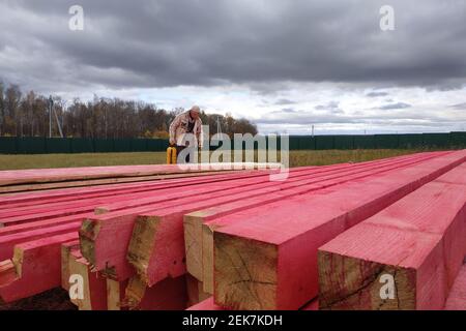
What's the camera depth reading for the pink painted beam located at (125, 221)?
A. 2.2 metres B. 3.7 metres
B.
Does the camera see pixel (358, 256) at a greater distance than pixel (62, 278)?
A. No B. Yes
A.
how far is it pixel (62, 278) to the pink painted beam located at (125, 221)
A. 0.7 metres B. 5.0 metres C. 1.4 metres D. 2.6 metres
A.
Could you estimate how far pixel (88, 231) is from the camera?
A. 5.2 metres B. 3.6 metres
B.
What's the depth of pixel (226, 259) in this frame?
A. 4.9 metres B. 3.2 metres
B.
